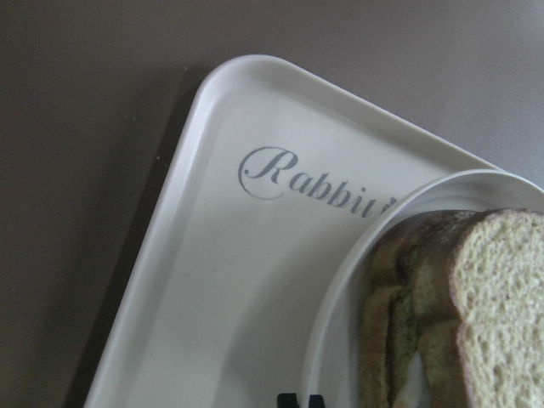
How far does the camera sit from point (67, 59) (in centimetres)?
16.4

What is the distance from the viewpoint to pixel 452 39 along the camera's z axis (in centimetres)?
25.0

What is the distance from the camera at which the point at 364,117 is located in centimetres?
21.1

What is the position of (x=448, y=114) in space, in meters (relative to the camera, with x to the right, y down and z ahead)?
(0.107, -0.056, 0.240)

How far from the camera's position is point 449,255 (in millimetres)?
140

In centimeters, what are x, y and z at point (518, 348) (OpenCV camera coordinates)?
(8.8, 5.1, 14.1)

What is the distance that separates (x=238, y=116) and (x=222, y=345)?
10.5 cm

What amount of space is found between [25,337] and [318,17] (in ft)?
0.663

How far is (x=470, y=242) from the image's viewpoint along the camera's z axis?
14.3 cm

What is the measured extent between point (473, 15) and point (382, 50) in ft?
0.279

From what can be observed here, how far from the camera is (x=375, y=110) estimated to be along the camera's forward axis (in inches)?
8.26

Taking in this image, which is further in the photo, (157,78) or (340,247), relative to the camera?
(340,247)

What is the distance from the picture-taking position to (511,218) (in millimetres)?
154

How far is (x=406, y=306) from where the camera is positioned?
15.0 centimetres

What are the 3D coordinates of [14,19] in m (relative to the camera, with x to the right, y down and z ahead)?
(-0.104, -0.075, 0.158)

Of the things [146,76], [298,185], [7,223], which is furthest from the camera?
[298,185]

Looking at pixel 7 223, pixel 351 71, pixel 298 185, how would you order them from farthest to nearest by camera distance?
pixel 351 71 > pixel 298 185 > pixel 7 223

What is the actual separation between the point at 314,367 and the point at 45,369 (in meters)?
0.103

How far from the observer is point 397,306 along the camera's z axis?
0.501 ft

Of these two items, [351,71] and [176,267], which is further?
[351,71]

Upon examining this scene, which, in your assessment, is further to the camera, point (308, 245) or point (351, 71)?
point (351, 71)

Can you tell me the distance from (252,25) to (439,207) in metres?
0.130

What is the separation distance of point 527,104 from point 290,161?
0.187m
